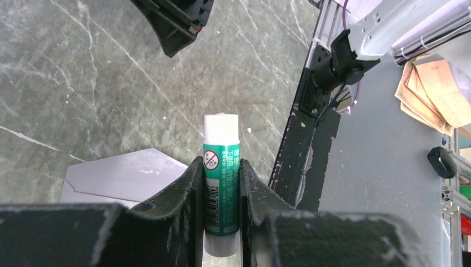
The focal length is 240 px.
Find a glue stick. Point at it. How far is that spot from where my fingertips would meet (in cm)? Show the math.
Where the fingertips would meet: at (225, 163), depth ~ 14.9 cm
Glue stick: at (221, 158), depth ~ 11.7 cm
Forward = object depth - fingertip depth = 11.7 - 14.9 = -3.2 cm
Right of the fingertips ~ 0.0 cm
Down from the fingertips ~ -0.6 cm
Total distance = sqrt(forward**2 + right**2 + down**2) = sqrt((-3.2)**2 + 0.0**2 + (-0.6)**2) = 3.3 cm
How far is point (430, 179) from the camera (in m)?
0.648
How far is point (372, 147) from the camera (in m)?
0.589
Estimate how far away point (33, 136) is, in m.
0.335
